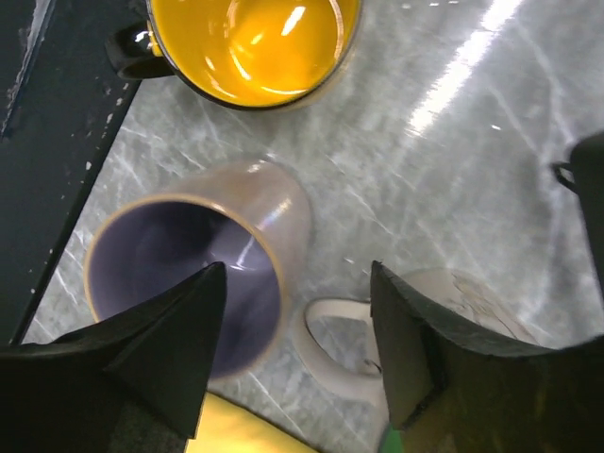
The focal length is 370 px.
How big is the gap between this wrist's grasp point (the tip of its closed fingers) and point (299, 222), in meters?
0.066

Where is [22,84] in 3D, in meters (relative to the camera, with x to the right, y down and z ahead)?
(-0.192, -0.093, 0.245)

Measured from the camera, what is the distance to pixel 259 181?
0.200 m

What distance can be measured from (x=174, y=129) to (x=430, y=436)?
23.3cm

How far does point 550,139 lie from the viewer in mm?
226

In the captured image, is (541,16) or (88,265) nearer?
(88,265)

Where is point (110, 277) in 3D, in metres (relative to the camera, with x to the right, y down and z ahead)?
(-0.086, 0.023, 0.160)

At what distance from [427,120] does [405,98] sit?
20mm

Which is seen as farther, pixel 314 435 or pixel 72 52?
pixel 314 435

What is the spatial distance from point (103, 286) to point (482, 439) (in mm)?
153

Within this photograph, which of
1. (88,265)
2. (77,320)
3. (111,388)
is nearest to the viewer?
(111,388)

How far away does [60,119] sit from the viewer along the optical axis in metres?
0.251

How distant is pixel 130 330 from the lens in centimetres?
7.9

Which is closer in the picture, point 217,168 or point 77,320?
point 217,168

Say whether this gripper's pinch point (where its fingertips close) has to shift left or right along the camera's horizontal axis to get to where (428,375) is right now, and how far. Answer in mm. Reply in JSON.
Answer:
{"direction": "right", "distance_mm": 28}

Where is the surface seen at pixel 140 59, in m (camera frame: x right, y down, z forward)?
(-0.078, -0.076, 0.169)

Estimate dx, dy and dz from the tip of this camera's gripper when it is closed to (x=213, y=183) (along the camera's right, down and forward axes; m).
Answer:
(-0.036, -0.036, 0.013)

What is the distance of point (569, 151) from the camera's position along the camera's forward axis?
207mm

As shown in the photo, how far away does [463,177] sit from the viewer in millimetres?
238

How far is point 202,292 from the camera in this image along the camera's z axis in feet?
0.378

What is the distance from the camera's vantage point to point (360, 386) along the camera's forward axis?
180 millimetres

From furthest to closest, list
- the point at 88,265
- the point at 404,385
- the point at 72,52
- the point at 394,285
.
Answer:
the point at 72,52 > the point at 88,265 > the point at 394,285 > the point at 404,385

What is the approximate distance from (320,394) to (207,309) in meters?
0.215

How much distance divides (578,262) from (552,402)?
25.8cm

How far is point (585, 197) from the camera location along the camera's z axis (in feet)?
0.640

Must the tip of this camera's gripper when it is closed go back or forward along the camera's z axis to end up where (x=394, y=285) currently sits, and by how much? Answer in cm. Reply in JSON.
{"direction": "back", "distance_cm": 3.7}
